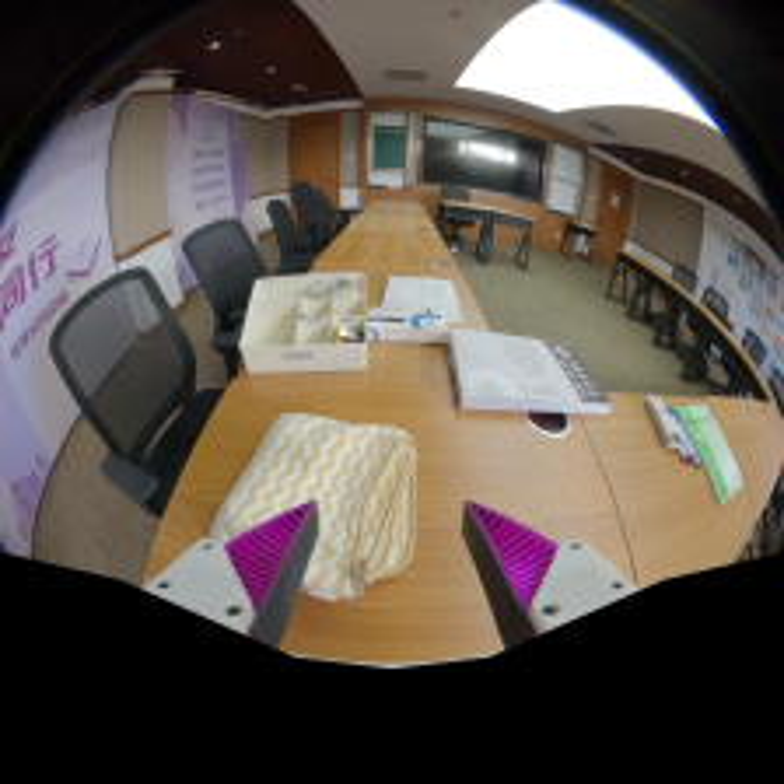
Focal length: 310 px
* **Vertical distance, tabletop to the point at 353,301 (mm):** 81
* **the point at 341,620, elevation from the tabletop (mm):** 0
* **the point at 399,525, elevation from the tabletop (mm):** 28
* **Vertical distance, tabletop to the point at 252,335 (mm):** 47
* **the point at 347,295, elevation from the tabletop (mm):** 90
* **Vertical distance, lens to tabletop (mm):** 312
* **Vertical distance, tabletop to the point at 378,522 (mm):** 32
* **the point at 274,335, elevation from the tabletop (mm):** 36
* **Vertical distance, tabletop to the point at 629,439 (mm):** 0
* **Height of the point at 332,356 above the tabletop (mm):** 27
